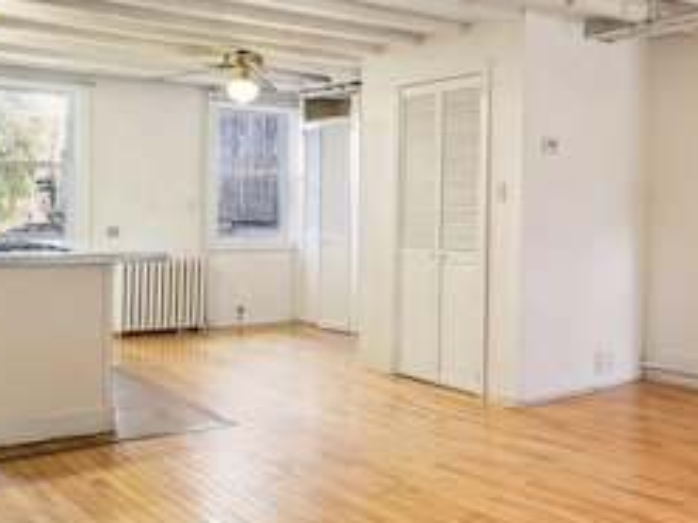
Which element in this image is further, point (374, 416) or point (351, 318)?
point (351, 318)

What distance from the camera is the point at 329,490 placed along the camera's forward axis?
4001 mm

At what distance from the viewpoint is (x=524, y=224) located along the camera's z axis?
547 centimetres

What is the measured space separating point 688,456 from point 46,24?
5.43m

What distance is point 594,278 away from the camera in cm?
582

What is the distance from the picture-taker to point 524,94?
5.41 meters

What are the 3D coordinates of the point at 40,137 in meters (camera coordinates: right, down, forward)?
(-2.81, -1.20, 8.94)

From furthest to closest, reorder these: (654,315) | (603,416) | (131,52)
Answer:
(131,52)
(654,315)
(603,416)

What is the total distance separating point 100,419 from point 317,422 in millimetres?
1194

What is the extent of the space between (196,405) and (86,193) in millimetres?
3851

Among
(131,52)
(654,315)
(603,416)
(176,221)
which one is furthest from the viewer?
(176,221)

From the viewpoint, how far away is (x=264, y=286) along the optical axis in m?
9.81

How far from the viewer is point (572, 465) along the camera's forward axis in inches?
164

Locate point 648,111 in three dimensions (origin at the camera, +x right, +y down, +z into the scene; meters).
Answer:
(2.24, -1.13, 5.98)

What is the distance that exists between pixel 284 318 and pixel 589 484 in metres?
6.34

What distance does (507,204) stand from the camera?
5585 mm

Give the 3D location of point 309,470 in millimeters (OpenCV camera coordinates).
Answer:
(-160, 1026, 4326)

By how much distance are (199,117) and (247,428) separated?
5.06m

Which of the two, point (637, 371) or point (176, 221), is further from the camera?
point (176, 221)

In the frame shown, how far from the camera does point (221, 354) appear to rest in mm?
7883

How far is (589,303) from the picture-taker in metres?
5.81

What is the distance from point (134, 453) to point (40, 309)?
0.94 m

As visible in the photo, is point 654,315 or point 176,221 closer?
point 654,315
